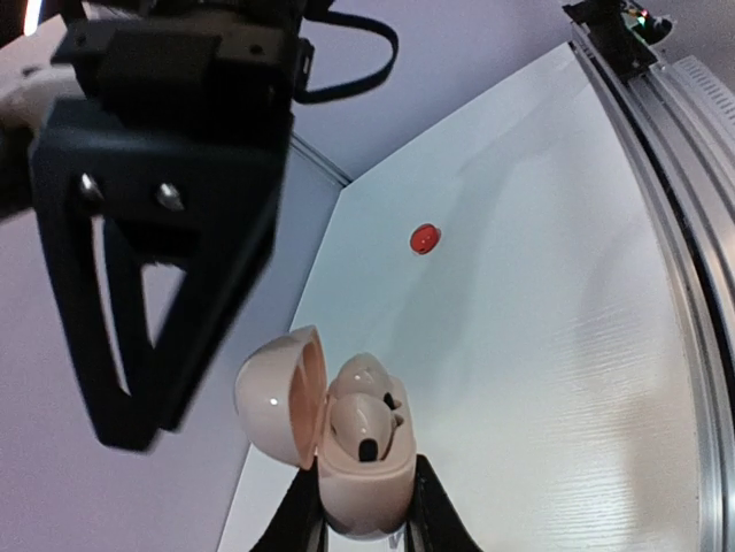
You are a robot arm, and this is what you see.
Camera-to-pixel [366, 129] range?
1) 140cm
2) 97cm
2
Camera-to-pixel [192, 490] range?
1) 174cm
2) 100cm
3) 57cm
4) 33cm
3
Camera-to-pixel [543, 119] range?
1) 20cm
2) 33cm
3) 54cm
3
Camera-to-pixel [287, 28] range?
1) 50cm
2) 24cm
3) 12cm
3
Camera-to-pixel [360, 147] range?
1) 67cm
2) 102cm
2
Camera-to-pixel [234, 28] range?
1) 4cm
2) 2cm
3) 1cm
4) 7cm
4
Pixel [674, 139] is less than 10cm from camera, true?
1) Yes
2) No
2
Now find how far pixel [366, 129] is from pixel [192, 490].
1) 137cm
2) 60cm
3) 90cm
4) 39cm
3
